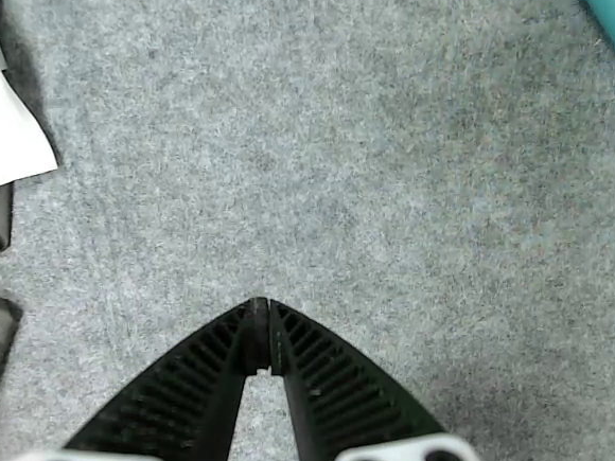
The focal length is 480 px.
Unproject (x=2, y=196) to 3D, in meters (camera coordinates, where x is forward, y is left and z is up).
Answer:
(0.236, 0.152, 0.017)

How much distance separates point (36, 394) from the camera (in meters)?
0.251

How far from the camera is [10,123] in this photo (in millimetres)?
224

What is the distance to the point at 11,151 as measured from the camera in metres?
0.227

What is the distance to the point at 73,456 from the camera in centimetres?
7.2

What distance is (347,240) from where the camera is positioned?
240mm

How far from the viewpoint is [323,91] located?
0.757 ft

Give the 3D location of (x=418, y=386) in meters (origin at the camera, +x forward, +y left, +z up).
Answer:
(0.252, -0.057, -0.080)

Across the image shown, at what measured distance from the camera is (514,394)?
252mm

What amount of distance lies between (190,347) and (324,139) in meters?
0.149

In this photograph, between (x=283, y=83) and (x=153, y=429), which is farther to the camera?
(x=283, y=83)

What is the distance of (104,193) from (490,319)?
203 millimetres

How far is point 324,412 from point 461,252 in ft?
0.566

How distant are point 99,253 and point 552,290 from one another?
8.94 inches

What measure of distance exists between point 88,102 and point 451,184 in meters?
0.180

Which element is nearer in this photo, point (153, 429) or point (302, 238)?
point (153, 429)

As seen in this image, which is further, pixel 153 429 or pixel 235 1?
pixel 235 1

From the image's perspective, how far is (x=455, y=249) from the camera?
0.241 m

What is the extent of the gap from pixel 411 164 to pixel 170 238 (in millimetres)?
125

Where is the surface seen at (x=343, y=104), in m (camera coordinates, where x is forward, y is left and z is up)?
(0.231, -0.017, 0.060)

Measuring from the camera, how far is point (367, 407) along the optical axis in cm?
8.7
